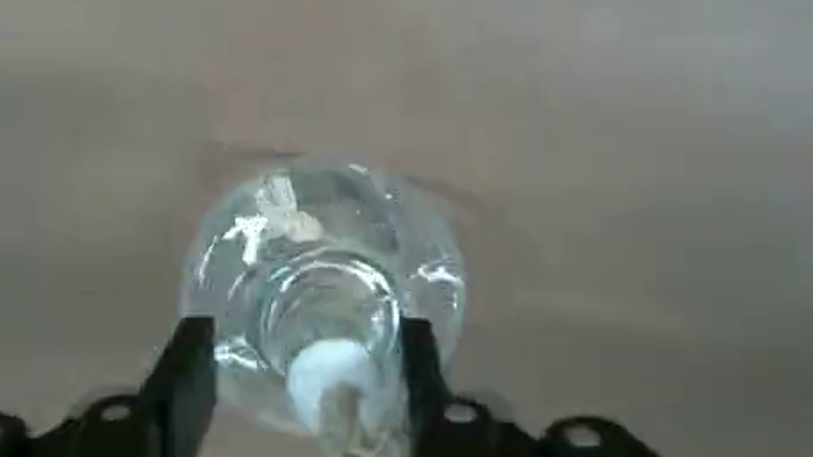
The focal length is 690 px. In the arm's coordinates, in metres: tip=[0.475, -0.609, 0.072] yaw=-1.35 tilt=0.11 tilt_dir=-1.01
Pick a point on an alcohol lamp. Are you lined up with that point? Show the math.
Alcohol lamp: pixel (327, 295)
Spot straight below the gripper: (308, 352)
Gap right in the picture ≈ 0.005 m
Gap up in the picture ≈ 0.011 m
Picture right, in the arm's axes = (cos(yaw), sin(yaw)) = (cos(-1.35), sin(-1.35)) = (0.219, -0.976)
Picture up, in the arm's axes = (-sin(yaw), cos(yaw)) = (0.976, 0.219)
Move = gap right * picture right + gap up * picture up = 0.005 * (0.219, -0.976) + 0.011 * (0.976, 0.219) = (0.012, -0.002) m
Goal = tip + move = (0.475, -0.609) + (0.012, -0.002) = (0.487, -0.611) m
Length of the move = sqrt(0.012^2 + (-0.002)^2) = 0.012 m
Lined up (within 0.02 m)? 0.012 < 0.02, so yes
